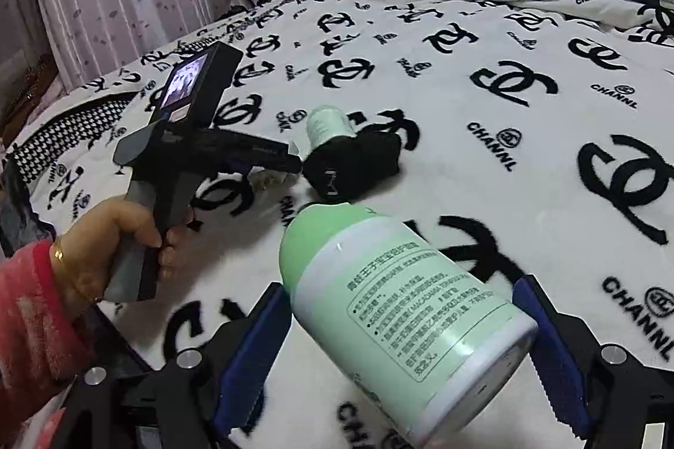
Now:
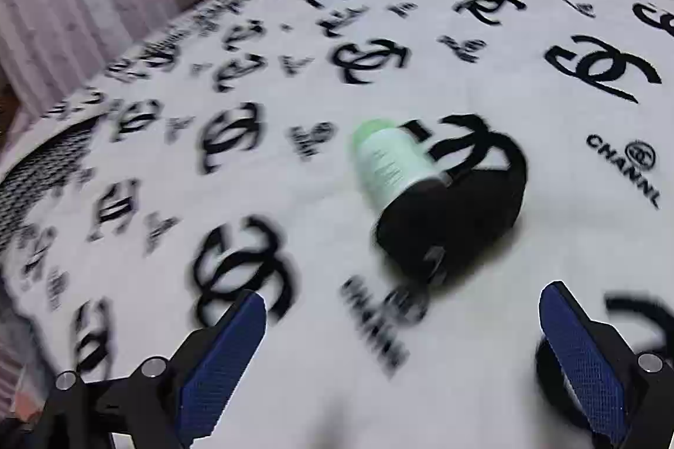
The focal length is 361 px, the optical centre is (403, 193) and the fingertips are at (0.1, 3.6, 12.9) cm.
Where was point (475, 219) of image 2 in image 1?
[359, 158]
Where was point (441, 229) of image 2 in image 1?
[340, 162]
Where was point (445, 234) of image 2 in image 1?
[341, 165]
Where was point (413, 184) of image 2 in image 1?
[333, 137]
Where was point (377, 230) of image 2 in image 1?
[306, 163]
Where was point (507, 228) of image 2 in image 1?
[393, 173]
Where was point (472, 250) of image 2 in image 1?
[366, 184]
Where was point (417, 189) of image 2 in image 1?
[334, 139]
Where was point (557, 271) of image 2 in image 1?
[415, 200]
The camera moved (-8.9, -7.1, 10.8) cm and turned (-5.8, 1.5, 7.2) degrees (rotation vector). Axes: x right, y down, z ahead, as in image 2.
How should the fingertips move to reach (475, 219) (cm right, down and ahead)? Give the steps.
Match in image 1: (359, 158)
Lens distortion: small
Without the rotation = (359, 158) rotated by (5.8, -1.5, -7.2) degrees = (342, 127)
Disparity in x = 342 - 475 = -133 px
Pixels from centre = 342 - 403 = -61 px
Depth = (focal length * move right - pixels from centre * move ahead) / disparity = (361 * (-8.9) - (-61) * 10.8) / (-133) = (-3212.9 - (-658.8)) / (-133) = -2554.1 / (-133) = 19.2 cm
Right of the camera = (x - centre x) * depth / focal length = (475 - 403) * 19.2 / 361 = 3.8 cm
Down from the camera = (y - centre y) * depth / focal length = (219 - 193) * 19.2 / 361 = 1.4 cm
From the fingertips = (right, down, depth) - fingertips = (3.8, 1.4, 19.2) - (0.1, 3.6, 12.9) = (3.7, -2.2, 6.3) cm
If I closed now, would that point be between the fingertips? no
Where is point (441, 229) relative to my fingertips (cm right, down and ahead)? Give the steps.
Match in image 1: (340, 162)
Lens distortion: small
Without the rotation = (340, 162) rotated by (5.8, -1.5, -7.2) degrees = (324, 134)
Disparity in x = 324 - 441 = -117 px
Pixels from centre = 324 - 403 = -79 px
Depth = (focal length * move right - pixels from centre * move ahead) / disparity = (361 * (-8.9) - (-79) * 10.8) / (-117) = (-3212.9 - (-853.2)) / (-117) = -2359.7 / (-117) = 20.2 cm
Right of the camera = (x - centre x) * depth / focal length = (441 - 403) * 20.2 / 361 = 2.1 cm
Down from the camera = (y - centre y) * depth / focal length = (229 - 193) * 20.2 / 361 = 2.0 cm
From the fingertips = (right, down, depth) - fingertips = (2.1, 2.0, 20.2) - (0.1, 3.6, 12.9) = (2.0, -1.6, 7.3) cm
If I closed now, would that point be between the fingertips? no
